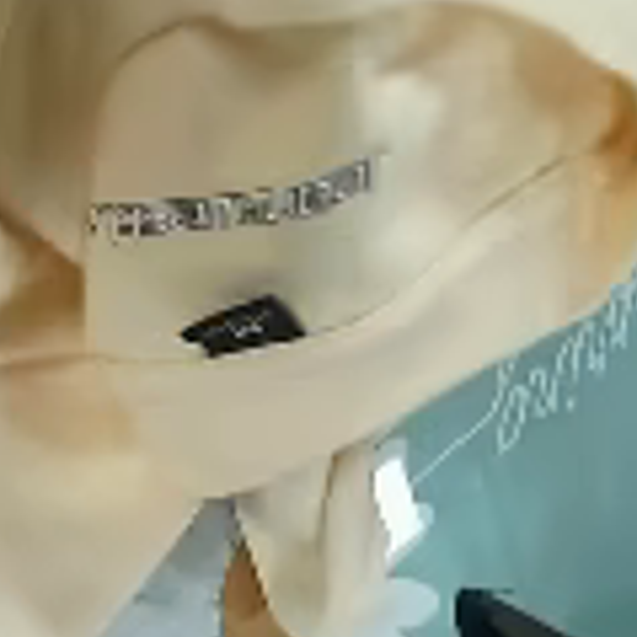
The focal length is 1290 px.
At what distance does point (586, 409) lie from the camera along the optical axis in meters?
0.402

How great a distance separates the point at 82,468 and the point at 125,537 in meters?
0.019

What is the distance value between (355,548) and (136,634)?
69 millimetres

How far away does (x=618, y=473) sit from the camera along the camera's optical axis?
0.415 meters

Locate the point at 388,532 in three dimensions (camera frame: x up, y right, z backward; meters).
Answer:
(-0.056, 0.018, -0.336)

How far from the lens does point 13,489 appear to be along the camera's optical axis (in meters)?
0.250

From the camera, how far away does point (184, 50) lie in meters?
0.198

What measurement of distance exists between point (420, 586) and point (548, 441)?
69mm

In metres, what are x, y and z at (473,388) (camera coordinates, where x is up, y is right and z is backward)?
(-0.020, 0.043, -0.363)

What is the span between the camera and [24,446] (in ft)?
0.820

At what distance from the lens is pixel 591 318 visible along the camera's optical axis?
404 millimetres

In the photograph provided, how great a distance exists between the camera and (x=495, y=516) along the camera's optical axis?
1.211 feet

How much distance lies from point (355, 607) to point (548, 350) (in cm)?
10.6

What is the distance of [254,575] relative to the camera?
0.302 metres

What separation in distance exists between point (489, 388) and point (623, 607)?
102mm

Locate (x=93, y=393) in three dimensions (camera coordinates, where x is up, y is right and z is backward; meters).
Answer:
(-0.015, -0.045, -0.256)

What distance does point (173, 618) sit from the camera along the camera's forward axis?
285 millimetres

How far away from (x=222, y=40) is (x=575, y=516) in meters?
0.243
